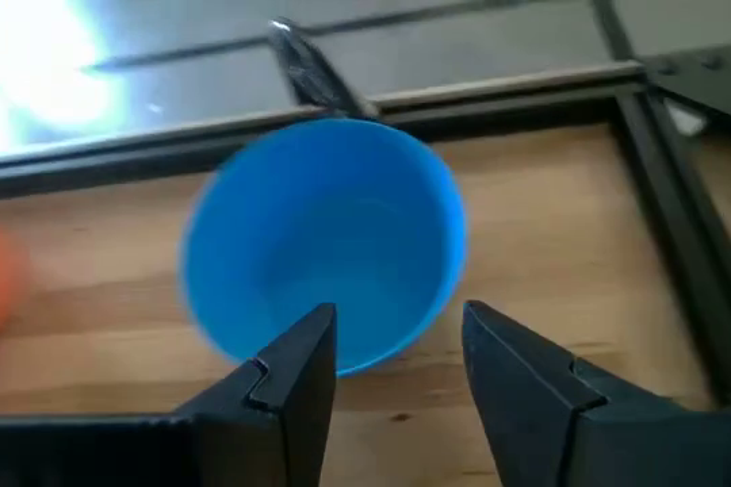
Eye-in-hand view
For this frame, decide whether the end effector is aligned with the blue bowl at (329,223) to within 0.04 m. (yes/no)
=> yes
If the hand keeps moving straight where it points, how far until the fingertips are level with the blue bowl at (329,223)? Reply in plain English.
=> The axial distance from the jaws to the blue bowl at (329,223) is 0.108 m.
